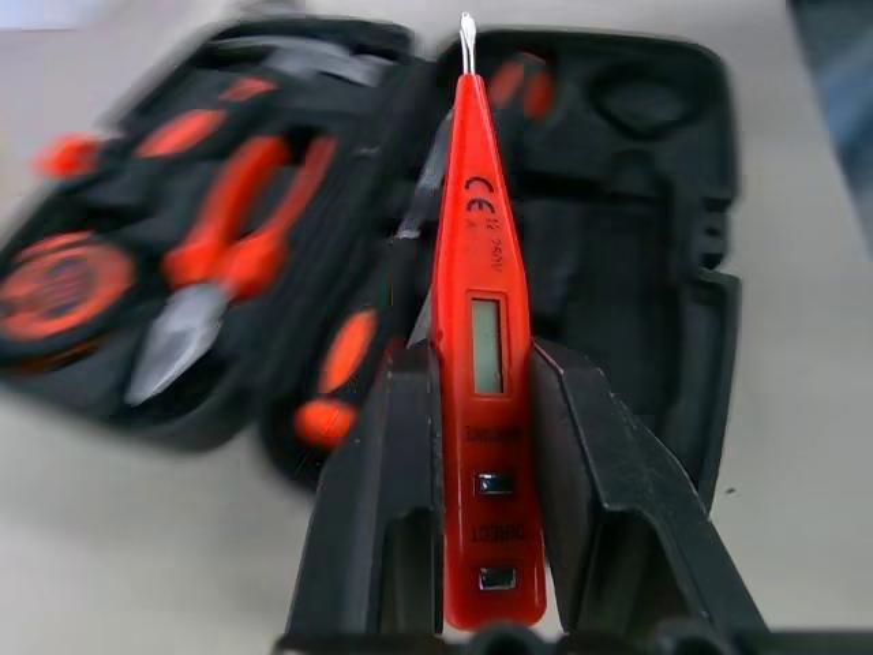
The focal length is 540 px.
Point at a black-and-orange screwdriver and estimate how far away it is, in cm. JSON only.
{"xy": [520, 89], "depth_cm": 25.1}
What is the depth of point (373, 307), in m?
0.20
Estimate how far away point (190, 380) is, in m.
0.19
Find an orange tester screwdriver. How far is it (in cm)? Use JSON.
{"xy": [480, 333], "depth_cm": 9.1}
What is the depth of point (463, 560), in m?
0.08
